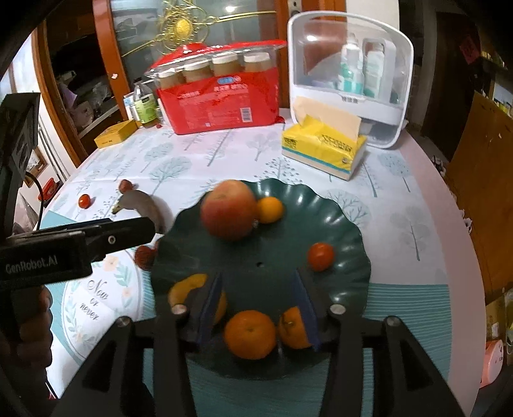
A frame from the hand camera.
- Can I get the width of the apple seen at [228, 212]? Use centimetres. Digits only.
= 6.3
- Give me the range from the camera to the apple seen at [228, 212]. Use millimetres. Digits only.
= 194
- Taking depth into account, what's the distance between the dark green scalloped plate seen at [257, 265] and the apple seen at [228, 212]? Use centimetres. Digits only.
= 6.8
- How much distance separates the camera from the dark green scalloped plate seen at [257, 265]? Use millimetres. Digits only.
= 214
